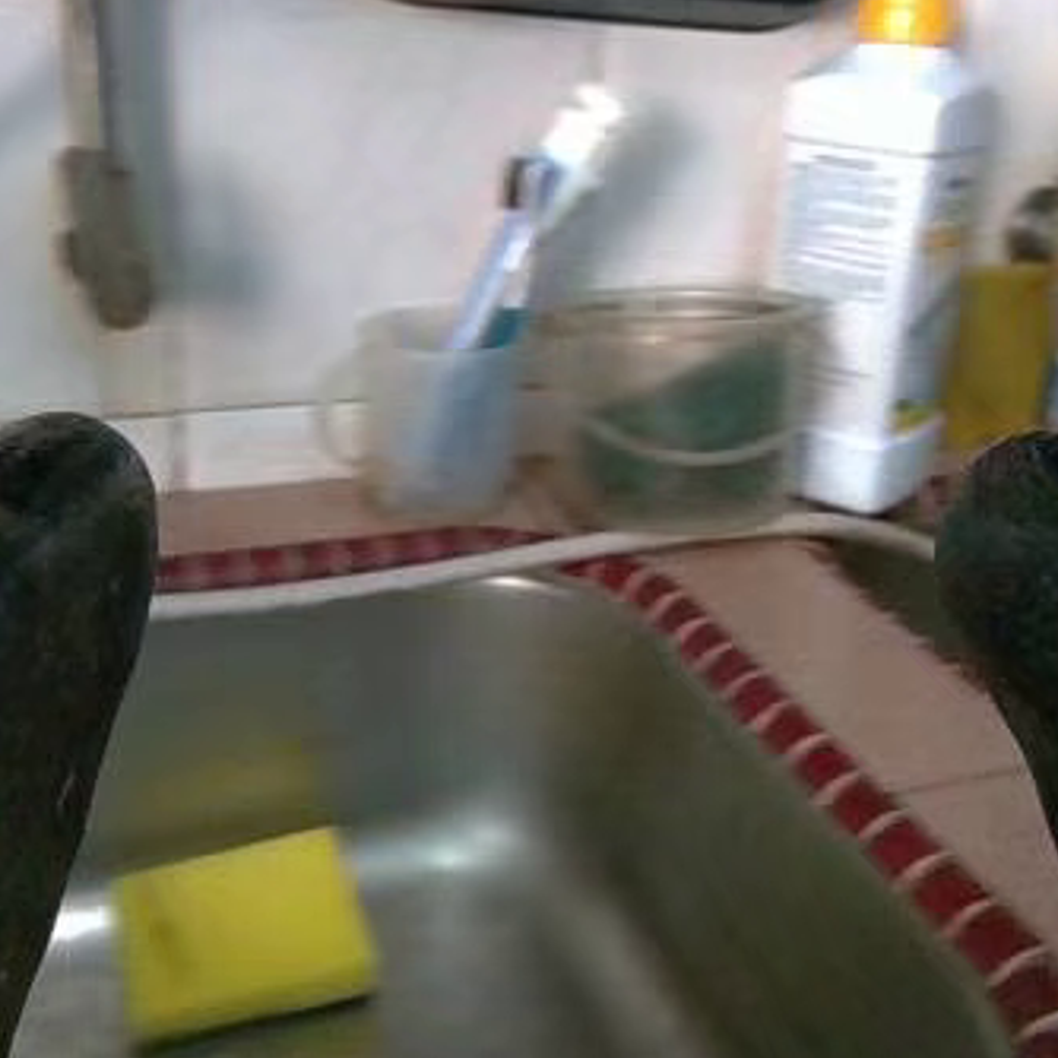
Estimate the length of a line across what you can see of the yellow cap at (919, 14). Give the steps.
Actual span ≈ 3.9 cm
Edges: (859, 10), (954, 17)
Span in pixels = √((954 - 859)² + (17 - 10)²) = 95 px
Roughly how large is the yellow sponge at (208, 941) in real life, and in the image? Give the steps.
Actual span ≈ 9.2 cm
Edges: (120, 961), (358, 909)
Span in pixels = √((358 - 120)² + (961 - 909)²) = 244 px
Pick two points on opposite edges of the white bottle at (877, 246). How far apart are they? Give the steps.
Actual span ≈ 8.4 cm
Edges: (776, 239), (968, 254)
Span in pixels = √((968 - 776)² + (254 - 239)²) = 193 px
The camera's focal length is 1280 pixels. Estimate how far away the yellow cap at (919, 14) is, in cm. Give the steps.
Distance from the camera = focal length · actual span / span in pixels = 1280 · 3.9 / 95 = 52.5 cm
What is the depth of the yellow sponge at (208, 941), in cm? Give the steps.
Distance from the camera = focal length · actual span / span in pixels = 1280 · 9.2 / 244 = 48.3 cm
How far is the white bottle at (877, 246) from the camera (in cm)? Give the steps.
Distance from the camera = focal length · actual span / span in pixels = 1280 · 8.4 / 193 = 55.7 cm
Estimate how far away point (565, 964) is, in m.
0.51
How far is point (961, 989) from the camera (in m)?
0.33
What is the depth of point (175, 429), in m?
0.56
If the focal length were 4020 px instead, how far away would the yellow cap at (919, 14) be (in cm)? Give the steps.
Distance from the camera = focal length · actual span / span in pixels = 4020 · 3.9 / 95 = 165.0 cm
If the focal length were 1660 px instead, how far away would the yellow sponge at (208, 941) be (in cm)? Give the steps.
Distance from the camera = focal length · actual span / span in pixels = 1660 · 9.2 / 244 = 62.6 cm
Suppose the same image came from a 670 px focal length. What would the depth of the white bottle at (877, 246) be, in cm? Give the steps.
Distance from the camera = focal length · actual span / span in pixels = 670 · 8.4 / 193 = 29.2 cm
